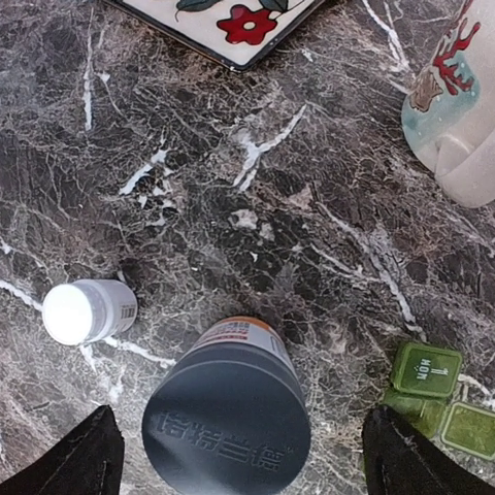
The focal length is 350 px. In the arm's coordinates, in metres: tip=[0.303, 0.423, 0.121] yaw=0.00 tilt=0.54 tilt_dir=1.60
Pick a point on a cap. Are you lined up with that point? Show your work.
Cap: pixel (228, 414)
Going straight down, the gripper lands at: (243, 427)
Error right in the picture ≈ -0.004 m
Error up in the picture ≈ 0.005 m
Picture right, in the arm's axes = (cos(yaw), sin(yaw)) = (cos(0.00), sin(0.00)) = (1.000, 0.000)
Picture up, in the arm's axes = (-sin(yaw), cos(yaw)) = (0.000, 1.000)
Move = error right × picture right + error up × picture up = -0.004 × (1.000, 0.000) + 0.005 × (0.000, 1.000) = (-0.004, 0.005) m
New position = tip + move = (0.303, 0.423) + (-0.004, 0.005) = (0.299, 0.428) m
Length of the move = √((-0.004)² + 0.005²) = 0.006 m
Lined up (within 0.02 m)? 0.006 < 0.02, so yes
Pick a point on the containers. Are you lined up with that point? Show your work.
Containers: pixel (437, 392)
Going straight down, the gripper lands at: (243, 427)
Error right in the picture ≈ 0.110 m
Error up in the picture ≈ -0.023 m, after correcting for the viewing angle (in raw pixels, the point is above the landing spot)
Picture right, in the arm's axes = (cos(yaw), sin(yaw)) = (cos(0.00), sin(0.00)) = (1.000, 0.000)
Picture up, in the arm's axes = (-sin(yaw), cos(yaw)) = (0.000, 1.000)
Move = error right × picture right + error up × picture up = 0.110 × (1.000, 0.000) + (-0.023) × (0.000, 1.000) = (0.110, -0.023) m
New position = tip + move = (0.303, 0.423) + (0.110, -0.023) = (0.413, 0.400) m
Length of the move = √(0.110² + (-0.023)²) = 0.112 m
Lined up (within 0.02 m)? 0.112 ≥ 0.02, so no
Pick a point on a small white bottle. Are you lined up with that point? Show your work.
Small white bottle: pixel (88, 310)
Going straight down, the gripper lands at: (243, 427)
Error right in the picture ≈ -0.070 m
Error up in the picture ≈ 0.030 m
Picture right, in the arm's axes = (cos(yaw), sin(yaw)) = (cos(0.00), sin(0.00)) = (1.000, 0.000)
Picture up, in the arm's axes = (-sin(yaw), cos(yaw)) = (0.000, 1.000)
Move = error right × picture right + error up × picture up = -0.070 × (1.000, 0.000) + 0.030 × (0.000, 1.000) = (-0.070, 0.030) m
New position = tip + move = (0.303, 0.423) + (-0.070, 0.030) = (0.233, 0.453) m
Length of the move = √((-0.070)² + 0.030²) = 0.076 m
Lined up (within 0.02 m)? 0.076 ≥ 0.02, so no
